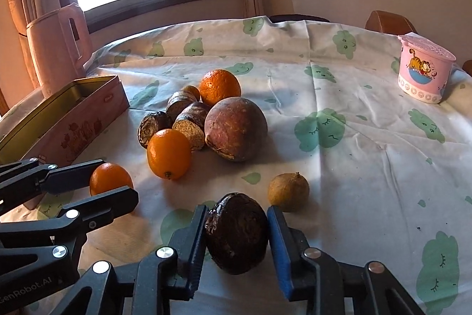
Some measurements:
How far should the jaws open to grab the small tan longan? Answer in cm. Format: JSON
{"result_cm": 2.6}
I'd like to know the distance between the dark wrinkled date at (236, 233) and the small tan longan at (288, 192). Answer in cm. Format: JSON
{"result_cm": 4.4}
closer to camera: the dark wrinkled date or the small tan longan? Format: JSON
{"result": "dark wrinkled date"}
